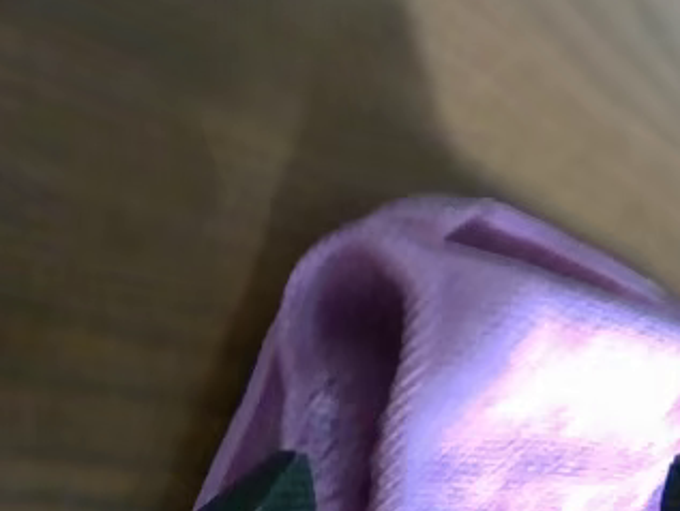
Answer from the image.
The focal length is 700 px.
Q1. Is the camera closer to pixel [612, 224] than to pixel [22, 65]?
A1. no

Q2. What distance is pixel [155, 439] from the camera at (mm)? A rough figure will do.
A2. 140 mm

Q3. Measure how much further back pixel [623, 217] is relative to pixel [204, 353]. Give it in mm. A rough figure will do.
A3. 75 mm

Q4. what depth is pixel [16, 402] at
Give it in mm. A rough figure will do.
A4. 127 mm

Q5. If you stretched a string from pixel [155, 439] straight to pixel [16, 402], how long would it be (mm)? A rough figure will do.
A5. 25 mm

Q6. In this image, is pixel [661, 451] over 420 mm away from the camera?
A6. no

